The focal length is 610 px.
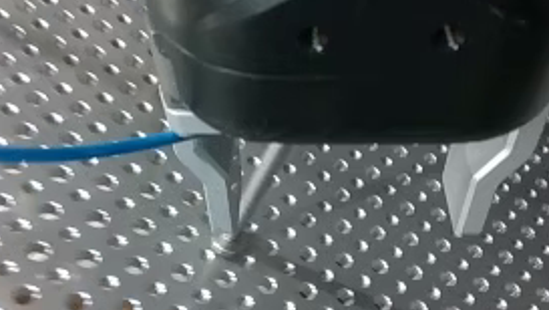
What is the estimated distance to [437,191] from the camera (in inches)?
13.74

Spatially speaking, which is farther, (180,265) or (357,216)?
(357,216)

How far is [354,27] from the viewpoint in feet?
0.252

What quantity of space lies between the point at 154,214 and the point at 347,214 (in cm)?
10.0

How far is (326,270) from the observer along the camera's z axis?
11.62 inches

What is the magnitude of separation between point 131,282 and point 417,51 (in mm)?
209

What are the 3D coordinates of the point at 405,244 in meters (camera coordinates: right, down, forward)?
(0.069, 0.047, 0.319)

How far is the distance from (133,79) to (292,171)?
0.318ft

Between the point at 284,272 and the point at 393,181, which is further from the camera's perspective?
the point at 393,181

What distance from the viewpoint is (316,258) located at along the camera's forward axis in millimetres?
296

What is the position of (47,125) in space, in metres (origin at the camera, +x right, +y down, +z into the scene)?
(-0.107, -0.014, 0.295)

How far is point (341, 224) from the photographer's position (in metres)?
0.317

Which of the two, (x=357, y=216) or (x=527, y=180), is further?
(x=527, y=180)

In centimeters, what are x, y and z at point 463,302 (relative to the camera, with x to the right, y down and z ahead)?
(9.7, 7.6, 30.8)

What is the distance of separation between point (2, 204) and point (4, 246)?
0.021m

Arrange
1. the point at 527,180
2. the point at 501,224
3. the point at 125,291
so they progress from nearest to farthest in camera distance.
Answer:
1. the point at 125,291
2. the point at 501,224
3. the point at 527,180

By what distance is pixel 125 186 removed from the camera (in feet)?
0.945

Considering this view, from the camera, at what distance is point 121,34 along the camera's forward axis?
344 mm

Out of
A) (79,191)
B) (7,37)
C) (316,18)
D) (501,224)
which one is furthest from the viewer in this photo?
(501,224)

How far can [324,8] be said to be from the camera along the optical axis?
0.075m

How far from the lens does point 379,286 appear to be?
298 millimetres

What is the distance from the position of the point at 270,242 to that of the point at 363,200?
6.2 cm

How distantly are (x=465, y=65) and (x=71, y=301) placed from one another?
0.212m
